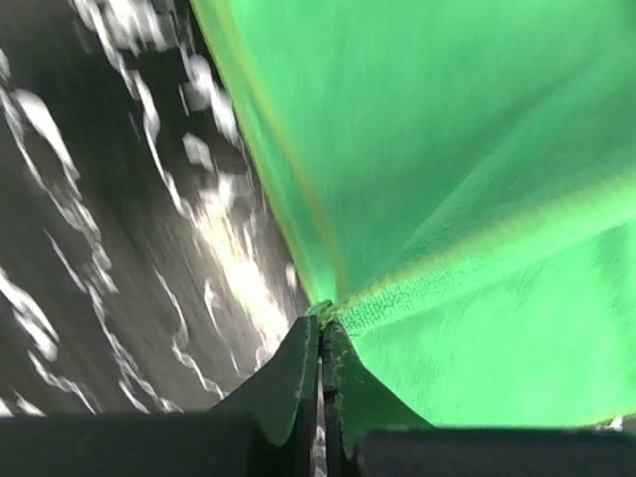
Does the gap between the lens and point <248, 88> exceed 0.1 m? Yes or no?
Yes.
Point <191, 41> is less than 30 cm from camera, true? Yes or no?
Yes.
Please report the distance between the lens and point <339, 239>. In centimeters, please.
23.4 cm.
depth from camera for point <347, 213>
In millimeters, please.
232 mm.
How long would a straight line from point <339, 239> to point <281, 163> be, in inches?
1.7 in.
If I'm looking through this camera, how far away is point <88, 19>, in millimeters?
210 mm.
